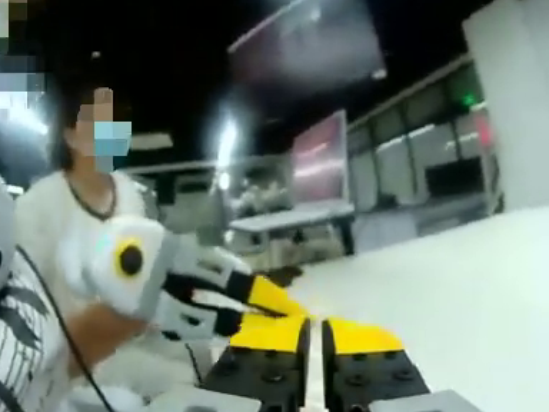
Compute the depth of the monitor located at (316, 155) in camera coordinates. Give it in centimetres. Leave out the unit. 87.2
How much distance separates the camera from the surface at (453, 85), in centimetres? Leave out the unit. 309.8
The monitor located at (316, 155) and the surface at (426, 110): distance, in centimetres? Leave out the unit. 349.1
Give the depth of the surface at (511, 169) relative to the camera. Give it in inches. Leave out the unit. 84.8
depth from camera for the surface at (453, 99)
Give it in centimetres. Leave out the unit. 314.1
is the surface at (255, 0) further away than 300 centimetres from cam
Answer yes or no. no
